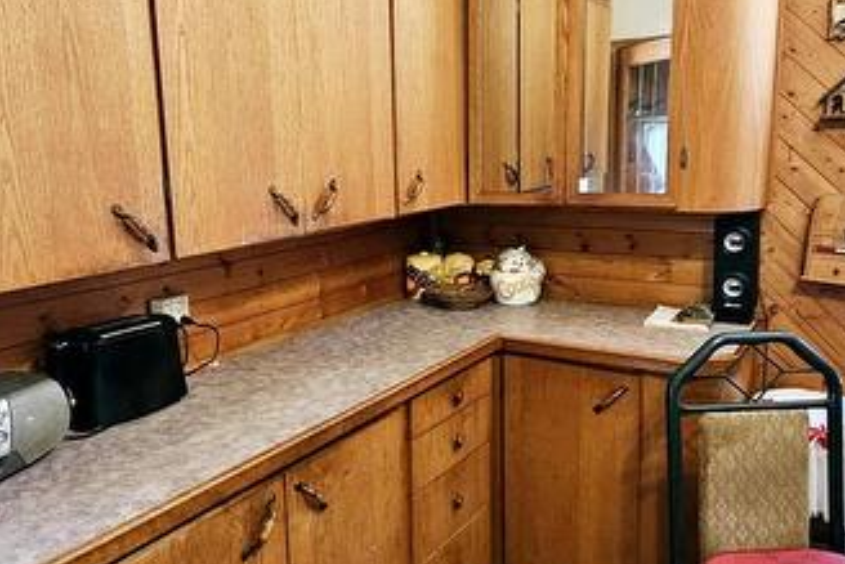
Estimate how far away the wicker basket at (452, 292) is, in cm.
242.6
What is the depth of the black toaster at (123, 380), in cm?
146.0
